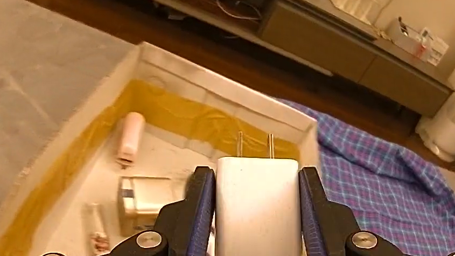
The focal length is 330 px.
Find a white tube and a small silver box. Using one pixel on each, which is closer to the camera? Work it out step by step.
White tube: at (131, 135), depth ~ 35.4 cm
Small silver box: at (145, 200), depth ~ 28.5 cm
Depths: 28.5 < 35.4
Answer: small silver box
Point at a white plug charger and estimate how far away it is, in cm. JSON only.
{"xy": [258, 219], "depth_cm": 10.7}
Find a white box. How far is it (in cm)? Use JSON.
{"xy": [225, 84], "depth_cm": 36.9}
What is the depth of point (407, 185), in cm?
58.8
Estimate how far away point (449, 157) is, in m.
1.876
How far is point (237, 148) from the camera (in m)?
0.410
